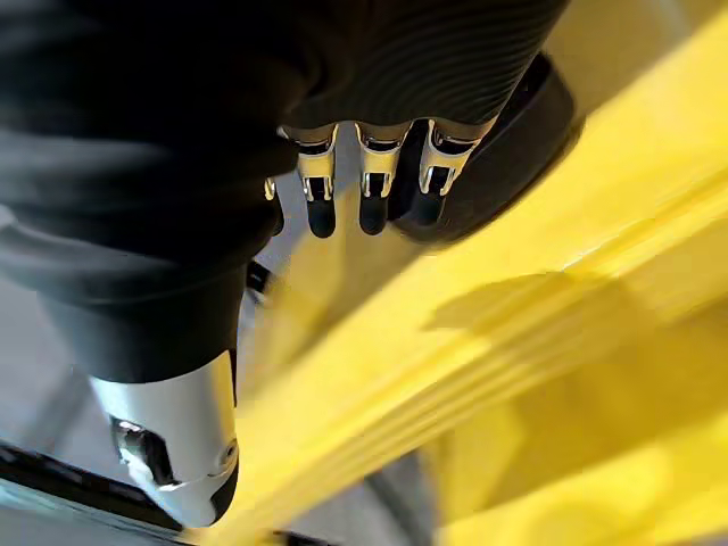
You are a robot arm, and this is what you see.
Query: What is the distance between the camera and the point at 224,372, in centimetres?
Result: About 7.6cm
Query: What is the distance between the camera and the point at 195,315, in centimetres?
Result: About 6.3cm
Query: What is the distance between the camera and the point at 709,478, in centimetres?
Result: About 33.5cm
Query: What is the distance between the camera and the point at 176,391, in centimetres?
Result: About 6.9cm
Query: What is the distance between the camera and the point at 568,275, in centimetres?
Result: About 16.4cm
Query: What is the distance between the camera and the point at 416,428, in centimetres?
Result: About 20.1cm
